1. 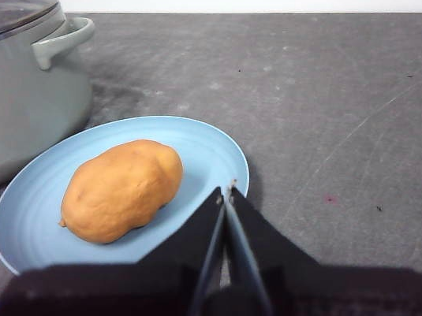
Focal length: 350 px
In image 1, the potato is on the left.
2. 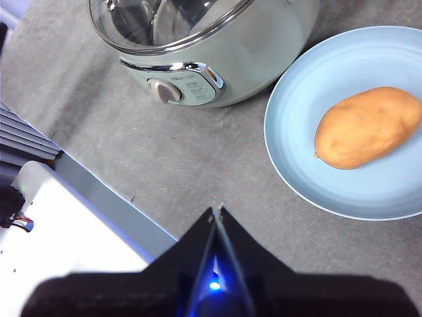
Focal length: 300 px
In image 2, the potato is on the right.
